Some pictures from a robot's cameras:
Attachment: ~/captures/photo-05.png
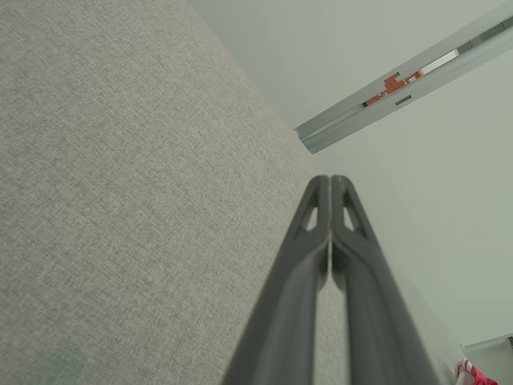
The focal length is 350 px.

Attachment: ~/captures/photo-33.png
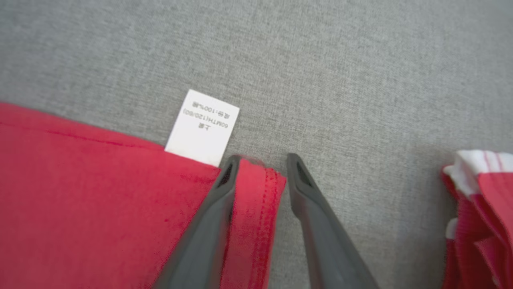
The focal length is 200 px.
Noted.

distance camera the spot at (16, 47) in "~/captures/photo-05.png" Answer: 20.6 centimetres
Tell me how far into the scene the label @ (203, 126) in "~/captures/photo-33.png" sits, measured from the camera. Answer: 9.6 centimetres
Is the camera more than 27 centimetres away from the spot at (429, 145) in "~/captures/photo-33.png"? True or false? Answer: false
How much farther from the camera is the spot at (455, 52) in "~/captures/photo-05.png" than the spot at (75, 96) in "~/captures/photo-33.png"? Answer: 51.6 centimetres
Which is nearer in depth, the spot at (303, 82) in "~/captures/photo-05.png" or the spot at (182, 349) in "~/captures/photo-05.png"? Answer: the spot at (182, 349) in "~/captures/photo-05.png"
